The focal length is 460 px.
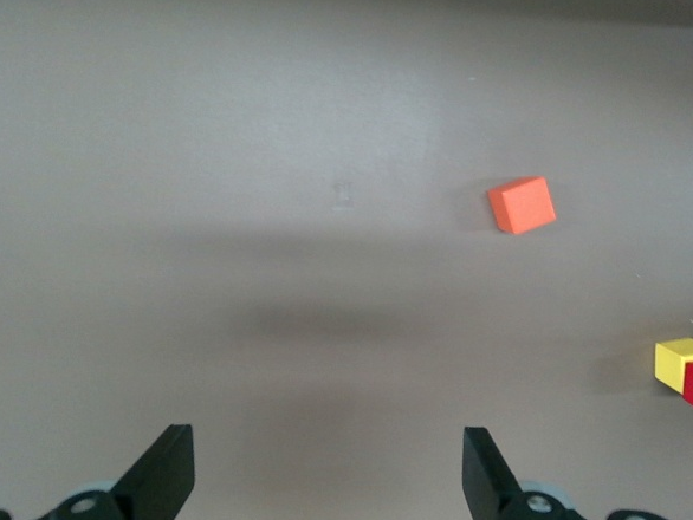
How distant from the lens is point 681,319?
1.877ft

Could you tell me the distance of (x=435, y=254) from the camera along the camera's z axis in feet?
1.784

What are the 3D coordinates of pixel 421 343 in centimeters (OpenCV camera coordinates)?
(9.3, 10.3, 56.2)

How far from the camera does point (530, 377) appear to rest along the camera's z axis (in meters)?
0.577

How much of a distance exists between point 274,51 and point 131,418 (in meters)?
0.465

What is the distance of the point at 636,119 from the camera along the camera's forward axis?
526 mm

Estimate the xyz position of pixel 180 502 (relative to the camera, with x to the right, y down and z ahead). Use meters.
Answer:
(-0.051, 0.075, 0.141)

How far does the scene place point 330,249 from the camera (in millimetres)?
537

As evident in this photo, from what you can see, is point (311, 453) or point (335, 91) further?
point (311, 453)

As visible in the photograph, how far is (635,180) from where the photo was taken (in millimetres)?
538

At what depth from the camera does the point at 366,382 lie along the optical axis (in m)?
0.568

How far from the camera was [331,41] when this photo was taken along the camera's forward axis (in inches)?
19.58

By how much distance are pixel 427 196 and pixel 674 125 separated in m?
0.306

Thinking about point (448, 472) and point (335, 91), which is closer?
point (335, 91)

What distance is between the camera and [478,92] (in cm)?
51.3

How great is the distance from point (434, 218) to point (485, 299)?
12.0 centimetres

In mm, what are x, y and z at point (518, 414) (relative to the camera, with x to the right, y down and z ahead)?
(223, 200, 585)

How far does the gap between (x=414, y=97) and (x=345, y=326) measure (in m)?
0.277

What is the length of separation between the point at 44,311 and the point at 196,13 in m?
0.377

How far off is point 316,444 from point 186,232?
1.012 feet
